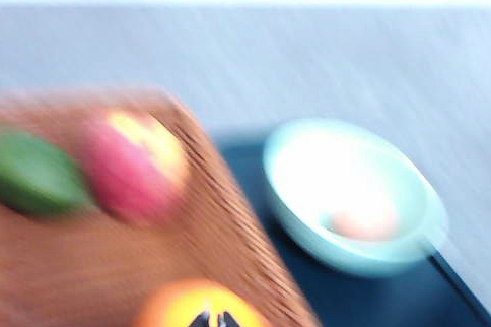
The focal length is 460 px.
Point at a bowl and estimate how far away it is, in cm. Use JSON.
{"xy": [323, 165], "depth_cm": 43.2}
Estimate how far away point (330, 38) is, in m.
0.684
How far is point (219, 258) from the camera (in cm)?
33.2
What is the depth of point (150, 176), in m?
0.331
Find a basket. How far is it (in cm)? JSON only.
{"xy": [20, 281], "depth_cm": 31.8}
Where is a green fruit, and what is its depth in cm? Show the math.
Position in the image: (29, 175)
Opposite edges: (17, 210), (50, 144)
Size in the image = √((50 - 17)² + (210 - 144)²) = 74 px
Actual size ≈ 5.4 cm
Depth = focal length · actual size / size in the image = 460 · 5.4 / 74 = 33.6 cm
